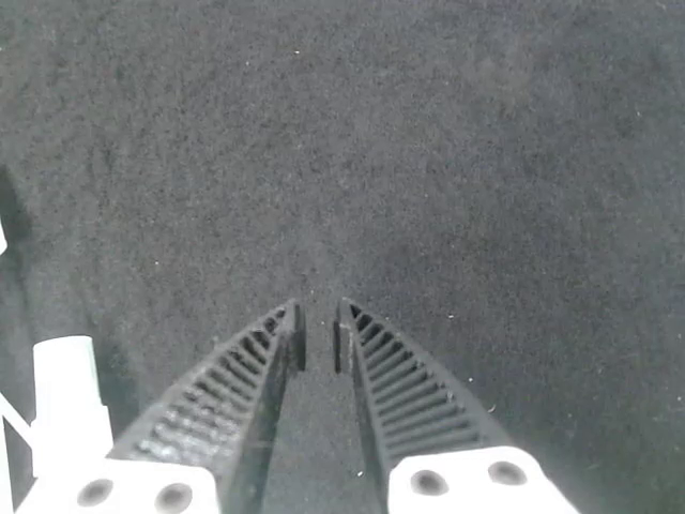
What's the distance from my viewpoint to point 654,467 (mm)? Answer: 164 mm
What's the distance from my viewpoint to point 51,56 (mm)? Answer: 208 mm
What's the distance from my viewpoint to point 268,63 (mm)? Answer: 203 mm
What's the distance from my viewpoint to point 628,200 (mm)? Answer: 184 mm
What's the distance from my viewpoint to point 353,208 (mm)? Answer: 187 mm
What's the distance from my viewpoint to point 626,154 (mm)? Answer: 188 mm
Could you estimate how far point 76,170 is from the camera (mm)? Answer: 195 mm
what's the real distance point 268,63 to point 626,154
I need it in mm. Answer: 147 mm
